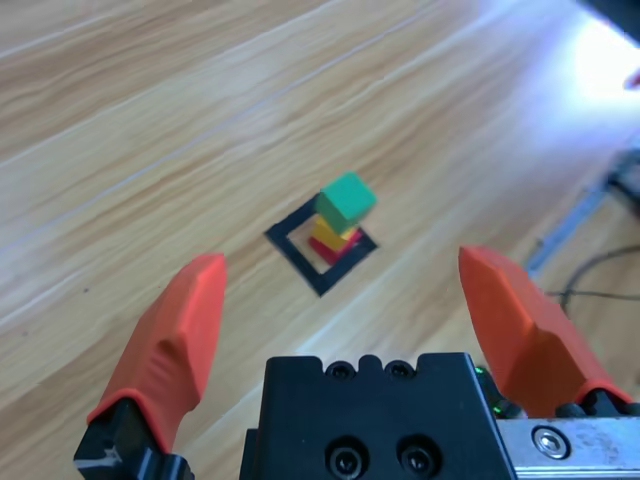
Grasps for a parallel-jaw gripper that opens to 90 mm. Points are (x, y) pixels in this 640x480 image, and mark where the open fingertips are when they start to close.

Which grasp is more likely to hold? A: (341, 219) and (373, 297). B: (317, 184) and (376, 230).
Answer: B

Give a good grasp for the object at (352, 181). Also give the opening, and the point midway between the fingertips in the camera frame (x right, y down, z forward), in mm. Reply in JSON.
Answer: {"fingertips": [[307, 215], [377, 211]], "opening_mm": 73, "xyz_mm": [24, -30, 398]}

